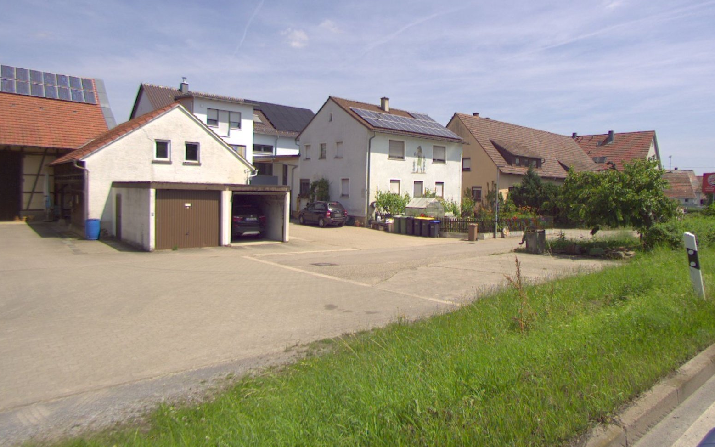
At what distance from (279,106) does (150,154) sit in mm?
24100

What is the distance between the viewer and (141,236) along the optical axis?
1763cm

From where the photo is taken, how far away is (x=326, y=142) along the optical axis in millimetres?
34822

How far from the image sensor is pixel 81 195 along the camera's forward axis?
21204mm

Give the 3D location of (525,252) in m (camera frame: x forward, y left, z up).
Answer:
(18.74, -6.92, -1.14)

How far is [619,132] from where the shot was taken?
2689 inches

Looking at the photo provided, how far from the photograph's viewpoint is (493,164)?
138 feet

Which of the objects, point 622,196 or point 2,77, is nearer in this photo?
point 622,196

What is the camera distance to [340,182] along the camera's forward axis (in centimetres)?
3365

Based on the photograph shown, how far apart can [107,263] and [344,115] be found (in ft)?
71.8

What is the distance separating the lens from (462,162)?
3802 centimetres

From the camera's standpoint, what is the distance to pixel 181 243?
17838mm

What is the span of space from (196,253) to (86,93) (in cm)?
2478

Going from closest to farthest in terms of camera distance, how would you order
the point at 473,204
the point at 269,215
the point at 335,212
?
the point at 269,215, the point at 335,212, the point at 473,204

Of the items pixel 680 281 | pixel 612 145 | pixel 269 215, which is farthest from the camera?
pixel 612 145

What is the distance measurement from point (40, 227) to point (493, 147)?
36362 mm

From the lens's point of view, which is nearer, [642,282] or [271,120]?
[642,282]

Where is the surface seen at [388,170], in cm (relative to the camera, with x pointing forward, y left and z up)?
(3263, -222, 370)

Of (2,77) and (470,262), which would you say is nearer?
(470,262)

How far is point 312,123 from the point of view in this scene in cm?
3623

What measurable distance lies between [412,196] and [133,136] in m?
19.6

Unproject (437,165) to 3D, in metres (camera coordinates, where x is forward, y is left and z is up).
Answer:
(36.00, -6.38, 4.47)

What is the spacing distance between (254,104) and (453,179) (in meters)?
17.7
